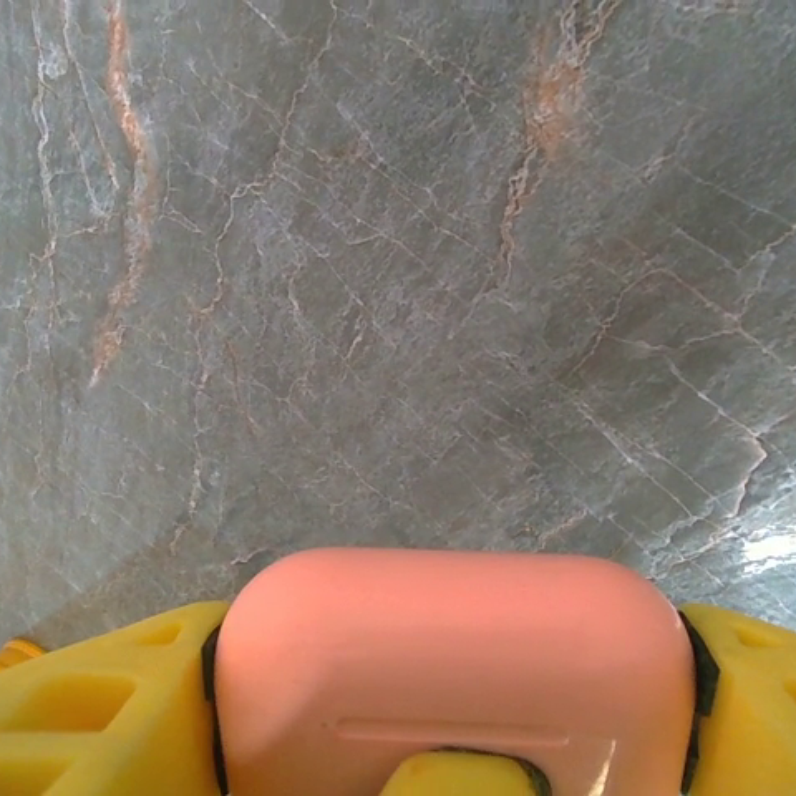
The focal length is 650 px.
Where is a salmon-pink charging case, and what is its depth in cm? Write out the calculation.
Pixel: (365, 659)
Opposite edges: (216, 672), (692, 672)
Apparent size = 692 − 216 = 476 px
Real size ≈ 5.5 cm
Distance from the camera = focal length × real size / apparent size = 650 × 5.5 / 476 = 7.5 cm
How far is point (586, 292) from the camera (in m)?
0.127
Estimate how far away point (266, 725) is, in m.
0.073
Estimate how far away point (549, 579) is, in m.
0.078
